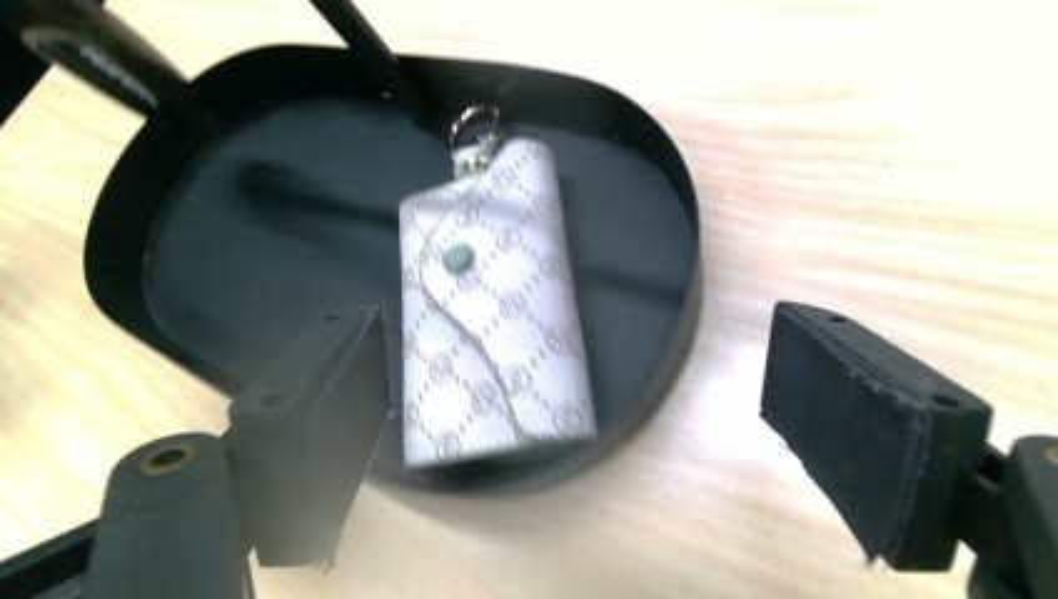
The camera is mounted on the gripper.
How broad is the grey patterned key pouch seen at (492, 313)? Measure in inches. The grey patterned key pouch seen at (492, 313): about 2.3 in.
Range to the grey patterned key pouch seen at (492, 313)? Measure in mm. That's 168 mm.
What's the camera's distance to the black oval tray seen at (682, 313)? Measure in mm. 148 mm from the camera.
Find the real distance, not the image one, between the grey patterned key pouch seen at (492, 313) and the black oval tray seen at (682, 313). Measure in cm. About 5.6 cm.
